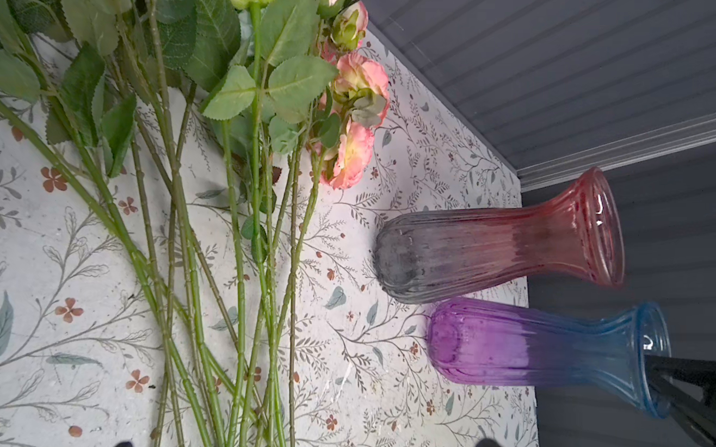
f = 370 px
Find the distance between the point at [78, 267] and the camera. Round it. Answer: Roughly 21 cm.
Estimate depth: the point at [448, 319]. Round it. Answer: Approximately 49 cm.
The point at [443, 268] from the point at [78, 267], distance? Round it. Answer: Best guess: 32 cm.
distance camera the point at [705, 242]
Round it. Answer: 72 cm or so.
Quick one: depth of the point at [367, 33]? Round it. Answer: Looks like 53 cm.
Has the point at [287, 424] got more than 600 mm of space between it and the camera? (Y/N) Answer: N
